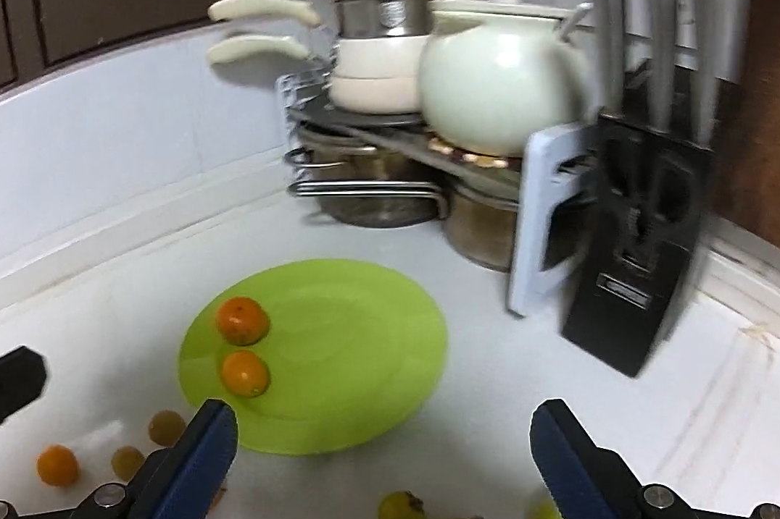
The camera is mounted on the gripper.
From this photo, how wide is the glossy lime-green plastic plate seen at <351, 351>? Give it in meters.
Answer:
Approx. 0.214 meters.
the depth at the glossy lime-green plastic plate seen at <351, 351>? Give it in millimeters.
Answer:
Approx. 359 millimeters.
